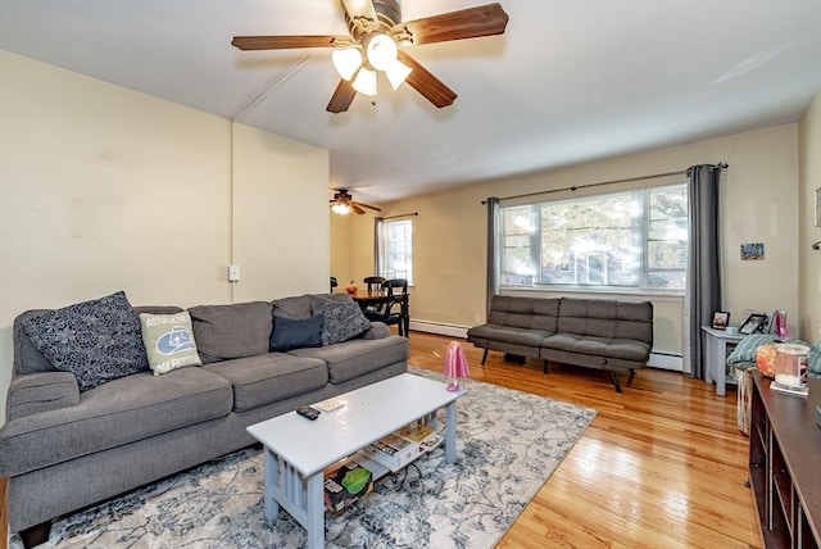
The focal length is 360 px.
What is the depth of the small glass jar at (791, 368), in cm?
153.5
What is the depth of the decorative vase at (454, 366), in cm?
216.6
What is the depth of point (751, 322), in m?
3.225
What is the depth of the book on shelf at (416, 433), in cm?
203.1
